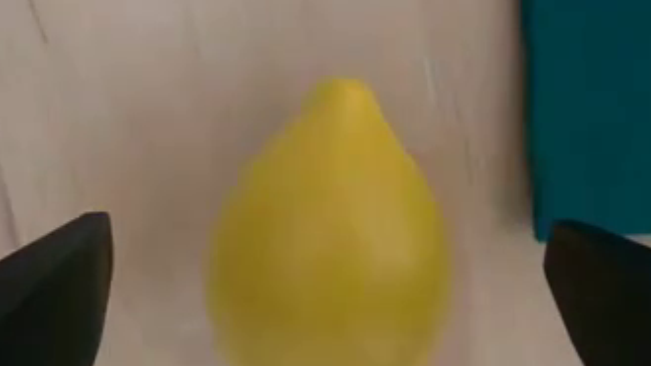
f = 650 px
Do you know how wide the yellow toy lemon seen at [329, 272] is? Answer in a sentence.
The span of the yellow toy lemon seen at [329, 272] from edge to edge is 4.6 centimeters.
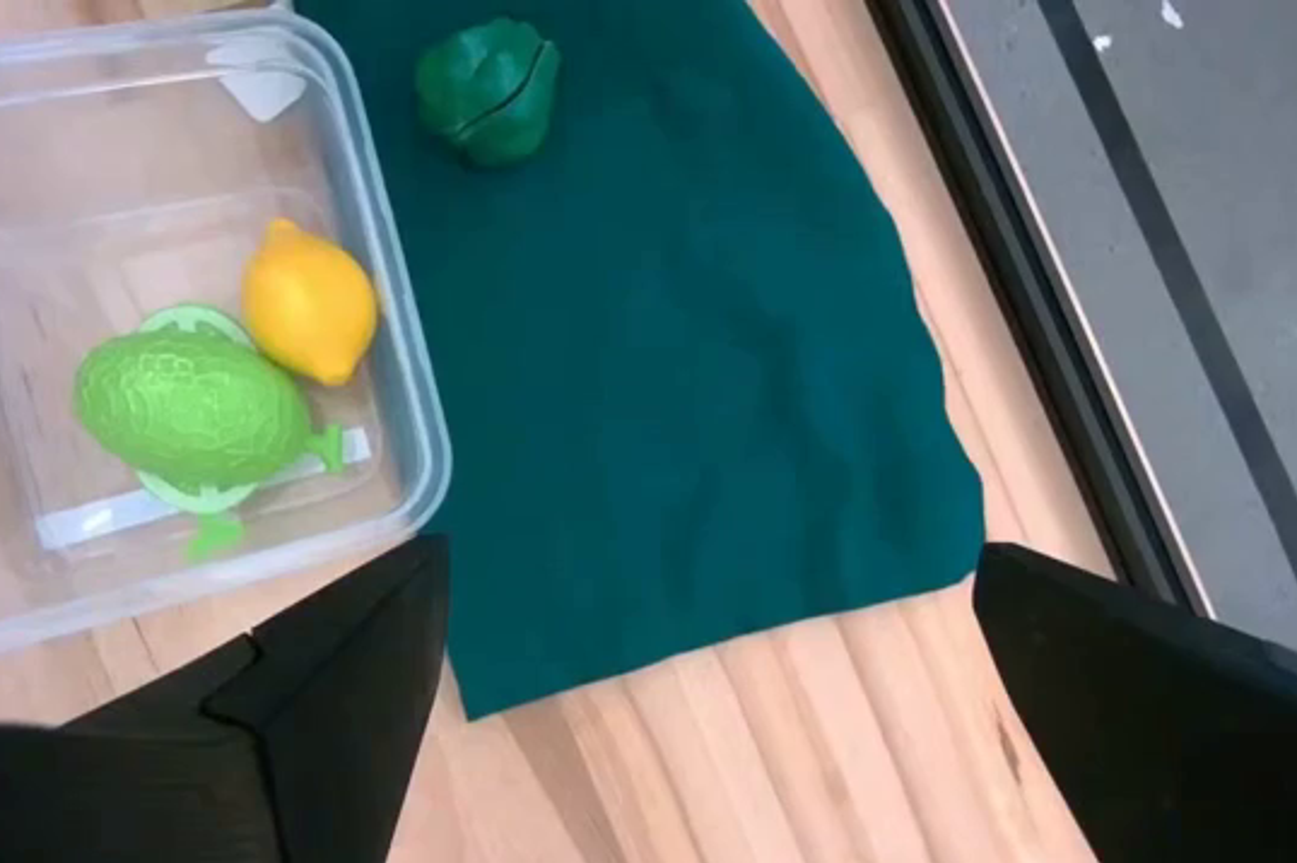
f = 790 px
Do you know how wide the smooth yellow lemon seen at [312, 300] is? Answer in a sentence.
The span of the smooth yellow lemon seen at [312, 300] from edge to edge is 4.4 centimeters.
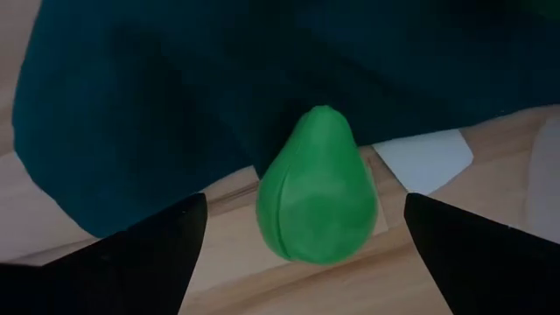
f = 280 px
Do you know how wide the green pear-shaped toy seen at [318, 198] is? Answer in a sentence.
The span of the green pear-shaped toy seen at [318, 198] from edge to edge is 4.7 centimeters.
